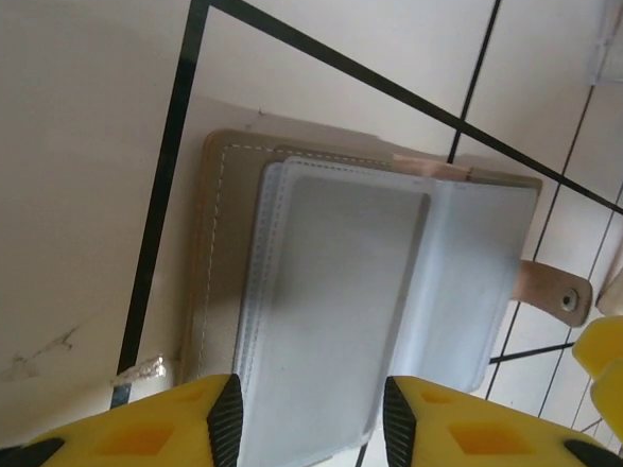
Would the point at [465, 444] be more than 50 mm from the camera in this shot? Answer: Yes
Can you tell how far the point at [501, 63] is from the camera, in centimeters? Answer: Around 15.4 cm
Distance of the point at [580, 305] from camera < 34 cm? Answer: Yes
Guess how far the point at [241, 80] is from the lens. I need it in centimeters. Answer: Around 9.4 cm
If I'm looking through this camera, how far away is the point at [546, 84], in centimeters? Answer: Around 17.9 cm
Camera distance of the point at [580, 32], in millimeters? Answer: Around 185 mm
